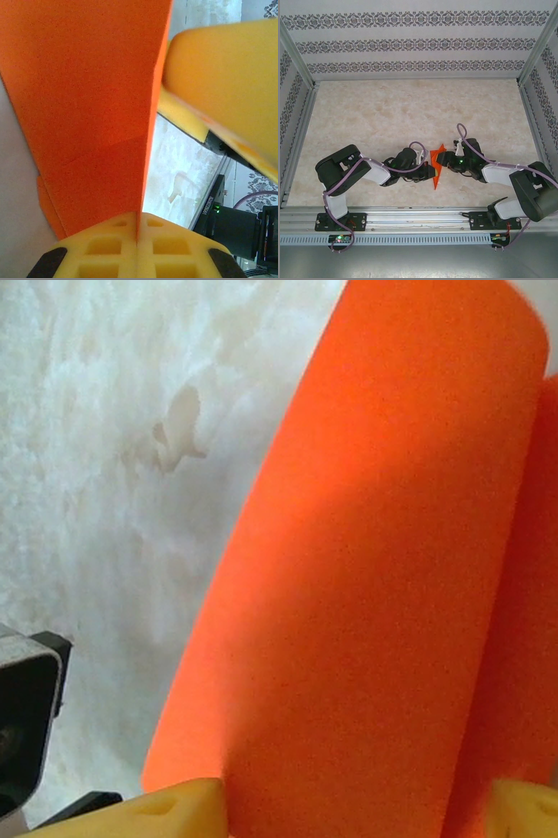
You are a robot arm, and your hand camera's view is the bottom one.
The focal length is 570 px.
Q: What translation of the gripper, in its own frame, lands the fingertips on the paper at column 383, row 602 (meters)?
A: right: 0.004, then up: 0.035, then forward: 0.006
